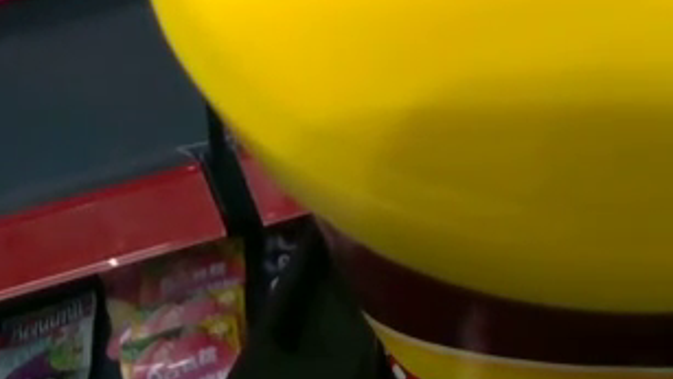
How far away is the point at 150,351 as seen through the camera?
73.1cm

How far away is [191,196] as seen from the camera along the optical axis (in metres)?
0.351

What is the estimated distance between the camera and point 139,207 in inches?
13.86

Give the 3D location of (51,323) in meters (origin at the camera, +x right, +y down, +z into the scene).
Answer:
(-0.294, 0.141, 0.828)

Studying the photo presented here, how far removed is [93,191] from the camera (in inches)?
13.88

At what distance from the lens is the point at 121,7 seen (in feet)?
1.486

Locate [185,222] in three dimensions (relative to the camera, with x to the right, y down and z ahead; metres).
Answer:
(-0.069, 0.015, 0.357)

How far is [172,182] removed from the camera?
0.347m

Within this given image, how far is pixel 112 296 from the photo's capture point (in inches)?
32.55

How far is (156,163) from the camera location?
0.350m

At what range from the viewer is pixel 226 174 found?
354mm
